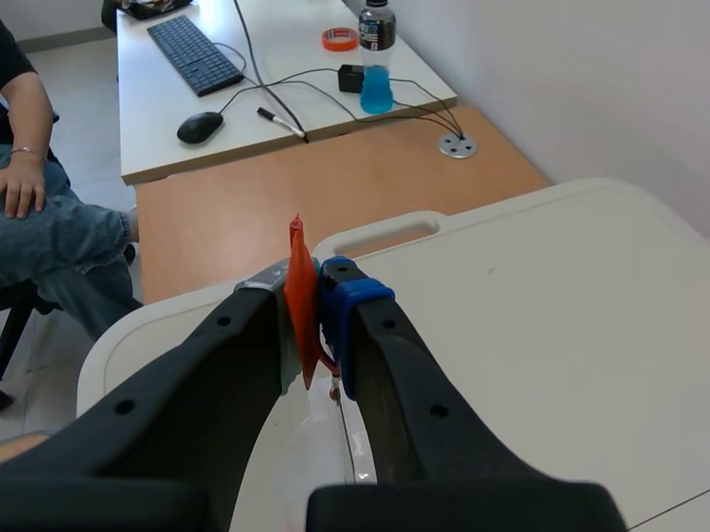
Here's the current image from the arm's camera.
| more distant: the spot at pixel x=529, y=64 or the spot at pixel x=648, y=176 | the spot at pixel x=529, y=64 |
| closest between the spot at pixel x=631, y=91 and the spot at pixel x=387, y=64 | the spot at pixel x=631, y=91 |
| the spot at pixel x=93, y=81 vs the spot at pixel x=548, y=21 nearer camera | the spot at pixel x=548, y=21 |
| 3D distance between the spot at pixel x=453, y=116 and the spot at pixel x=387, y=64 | 16.8 cm |
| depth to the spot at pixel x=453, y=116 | 88.8 cm |
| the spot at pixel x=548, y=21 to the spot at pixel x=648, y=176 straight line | 28.2 cm |
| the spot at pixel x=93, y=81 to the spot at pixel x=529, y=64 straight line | 240.8 cm |
